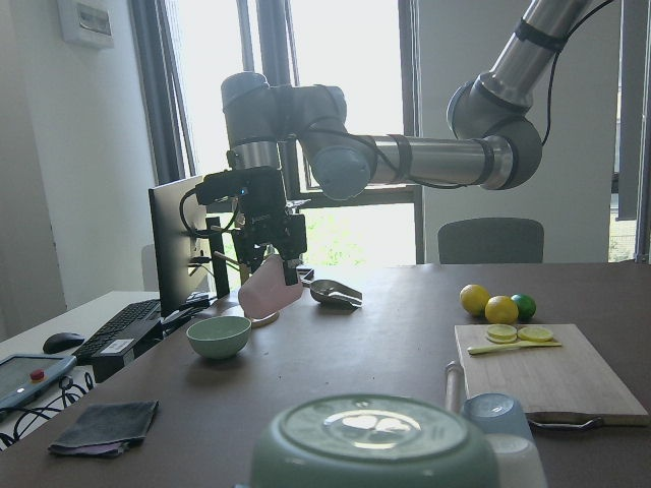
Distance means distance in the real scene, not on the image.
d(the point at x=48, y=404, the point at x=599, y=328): 1.15 metres
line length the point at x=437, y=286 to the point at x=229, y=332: 0.61 metres
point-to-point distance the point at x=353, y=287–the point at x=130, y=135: 2.16 metres
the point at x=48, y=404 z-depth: 0.98 metres
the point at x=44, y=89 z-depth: 2.27 metres
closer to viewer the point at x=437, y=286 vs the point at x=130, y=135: The point at x=437, y=286
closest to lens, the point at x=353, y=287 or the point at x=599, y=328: The point at x=599, y=328
